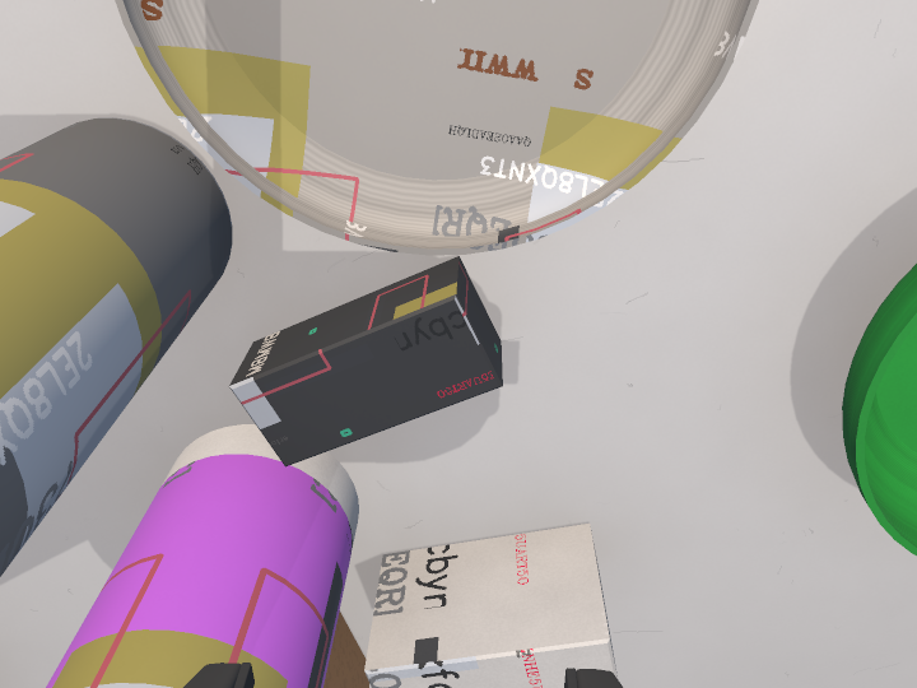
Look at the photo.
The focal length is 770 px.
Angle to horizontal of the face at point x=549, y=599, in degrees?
90
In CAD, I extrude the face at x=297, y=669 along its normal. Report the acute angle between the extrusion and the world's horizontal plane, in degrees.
0
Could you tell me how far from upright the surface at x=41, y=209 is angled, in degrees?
0
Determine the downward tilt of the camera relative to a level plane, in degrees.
61
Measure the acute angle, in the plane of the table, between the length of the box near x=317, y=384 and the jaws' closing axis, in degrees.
25
